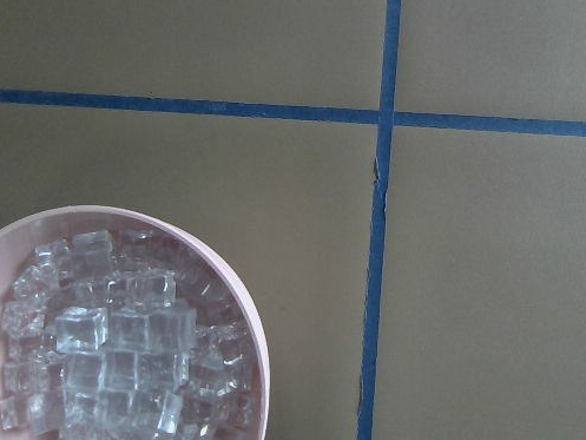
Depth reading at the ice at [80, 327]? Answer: 13.2 inches
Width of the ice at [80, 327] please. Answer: 1.2 inches
